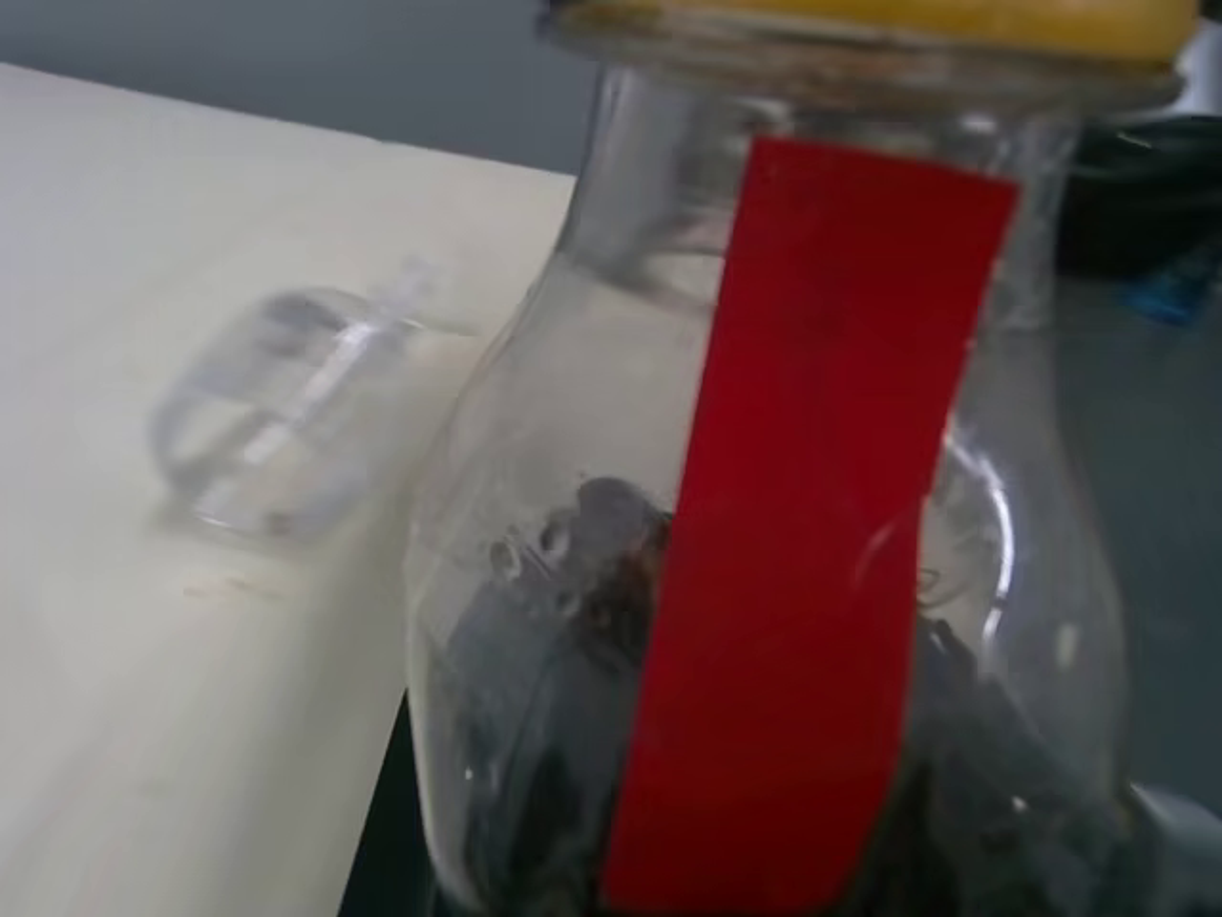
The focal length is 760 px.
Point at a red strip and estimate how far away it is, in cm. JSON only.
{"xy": [860, 262], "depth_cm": 9.7}
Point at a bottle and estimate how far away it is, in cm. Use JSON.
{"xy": [766, 635], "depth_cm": 8.1}
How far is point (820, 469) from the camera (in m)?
0.087
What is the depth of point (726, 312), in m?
0.102
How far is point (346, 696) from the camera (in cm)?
21.2
